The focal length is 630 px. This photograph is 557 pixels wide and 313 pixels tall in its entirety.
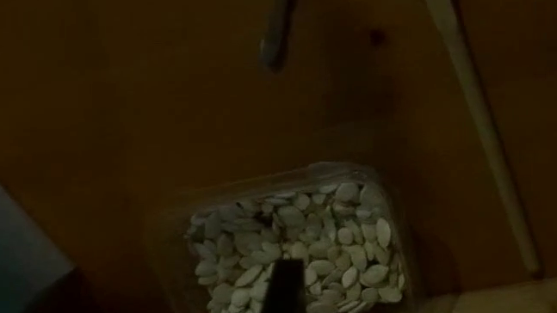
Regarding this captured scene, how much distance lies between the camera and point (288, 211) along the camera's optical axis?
0.447m

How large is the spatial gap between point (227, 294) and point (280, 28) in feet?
0.652

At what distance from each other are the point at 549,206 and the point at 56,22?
0.379m

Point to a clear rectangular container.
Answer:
[344, 170]

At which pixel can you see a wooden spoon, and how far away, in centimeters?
[442, 4], 39.6 centimeters

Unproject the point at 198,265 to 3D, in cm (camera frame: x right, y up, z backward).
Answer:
(-5.9, -8.2, -48.0)

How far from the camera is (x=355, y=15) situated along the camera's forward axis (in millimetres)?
424

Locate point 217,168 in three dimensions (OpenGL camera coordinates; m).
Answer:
(-0.046, -0.009, -0.497)

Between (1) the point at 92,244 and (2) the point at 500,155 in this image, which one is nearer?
(2) the point at 500,155

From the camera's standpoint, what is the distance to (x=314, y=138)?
0.463 metres

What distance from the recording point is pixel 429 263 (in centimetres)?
46.8

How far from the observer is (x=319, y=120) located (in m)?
0.457

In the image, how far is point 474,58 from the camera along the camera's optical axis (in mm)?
410

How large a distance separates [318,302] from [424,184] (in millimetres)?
116

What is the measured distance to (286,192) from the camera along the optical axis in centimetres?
45.0

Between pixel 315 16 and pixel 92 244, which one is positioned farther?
pixel 92 244

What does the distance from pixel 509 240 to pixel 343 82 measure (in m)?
0.167

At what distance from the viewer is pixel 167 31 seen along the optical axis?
46.7cm

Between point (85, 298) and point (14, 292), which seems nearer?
point (14, 292)
